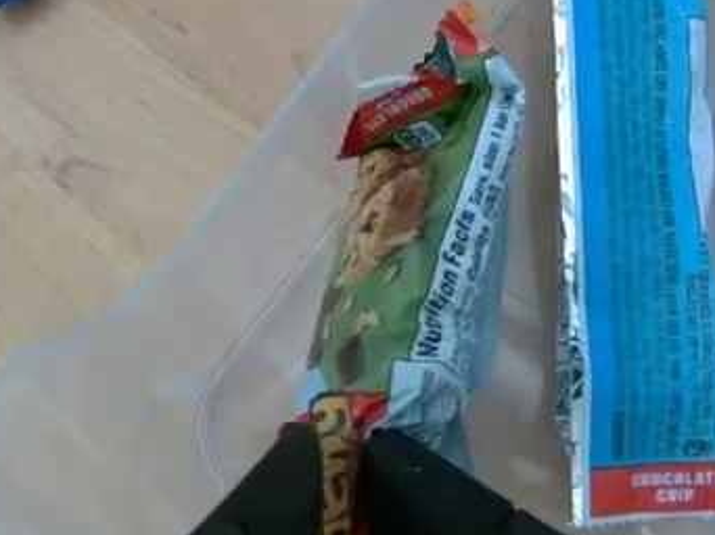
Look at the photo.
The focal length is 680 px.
Q: Suppose the green-and-red granola bar at 410,268 stays put and the blue bar at 642,226 is blown away from it. Would the blue bar at 642,226 drift to the right in the photo?
A: Yes.
Q: For someone standing in front of the camera and facing it, is the blue bar at 642,226 to their left or right?
A: Left.
